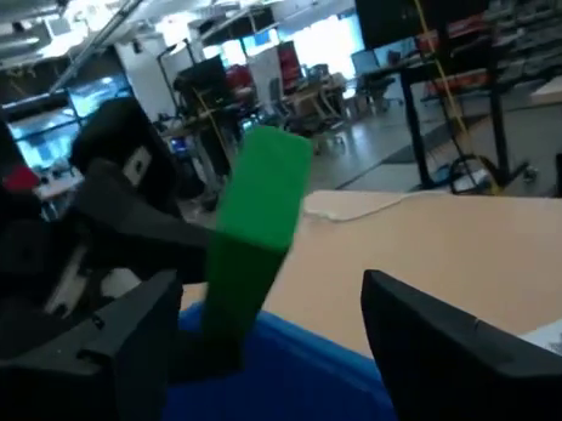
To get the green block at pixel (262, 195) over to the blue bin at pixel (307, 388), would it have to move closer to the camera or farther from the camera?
Farther.

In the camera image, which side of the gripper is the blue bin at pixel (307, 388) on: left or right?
Right.

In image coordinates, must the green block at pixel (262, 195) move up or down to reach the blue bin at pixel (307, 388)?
Down.

